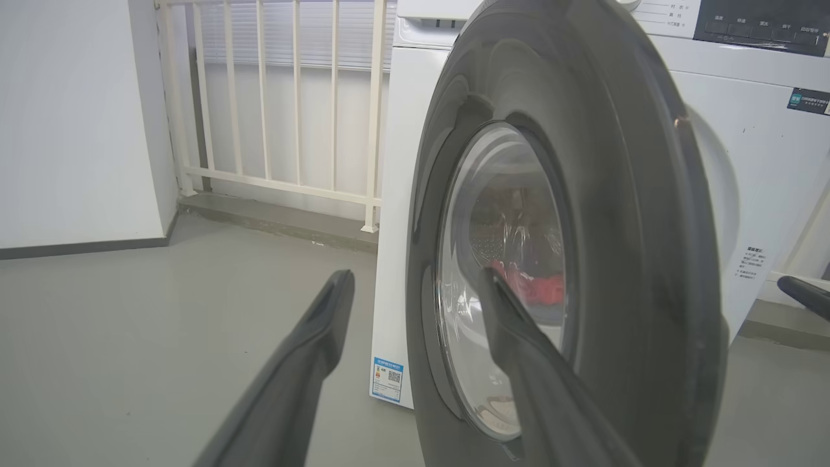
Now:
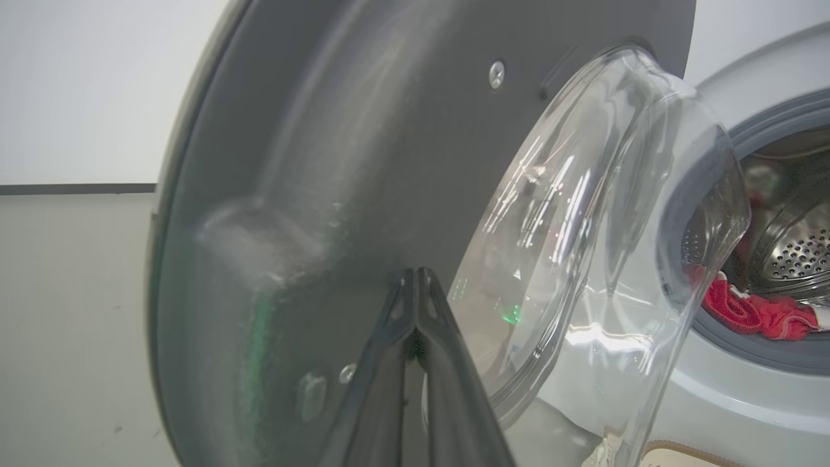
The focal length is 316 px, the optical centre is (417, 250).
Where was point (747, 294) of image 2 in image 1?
[532, 277]
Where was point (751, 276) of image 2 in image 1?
[529, 262]
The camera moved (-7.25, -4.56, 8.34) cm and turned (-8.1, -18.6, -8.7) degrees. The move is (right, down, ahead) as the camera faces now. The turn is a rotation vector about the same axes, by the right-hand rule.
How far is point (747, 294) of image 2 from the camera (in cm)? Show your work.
Same point in image 1: (532, 277)
Lens distortion: too large to triangulate
Depth ≈ 44.0 cm
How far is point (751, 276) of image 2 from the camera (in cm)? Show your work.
Same point in image 1: (529, 262)
Lens distortion: too large to triangulate
Depth ≈ 42.8 cm
